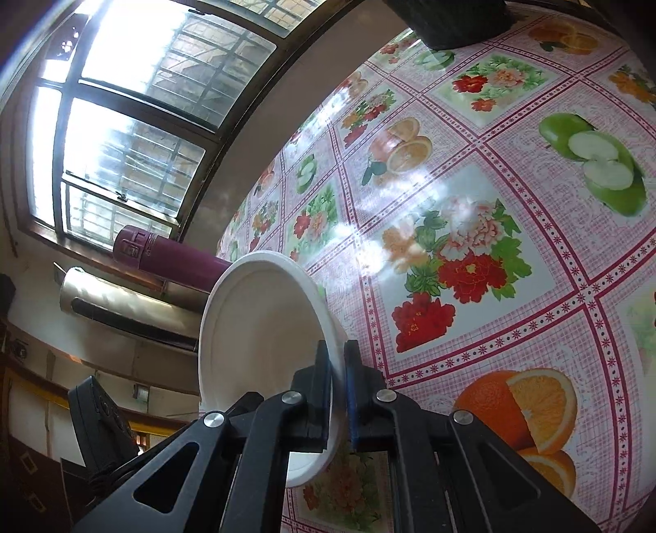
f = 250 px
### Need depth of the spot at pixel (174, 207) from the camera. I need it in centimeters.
138.2 centimeters.

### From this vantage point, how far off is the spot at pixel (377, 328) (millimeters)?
161 millimeters.

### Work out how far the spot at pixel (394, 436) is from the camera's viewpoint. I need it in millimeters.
62 millimeters.

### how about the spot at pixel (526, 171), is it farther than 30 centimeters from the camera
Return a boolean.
False

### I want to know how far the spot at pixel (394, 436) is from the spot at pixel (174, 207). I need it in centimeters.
179.3 centimeters.

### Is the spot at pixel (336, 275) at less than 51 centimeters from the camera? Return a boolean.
True

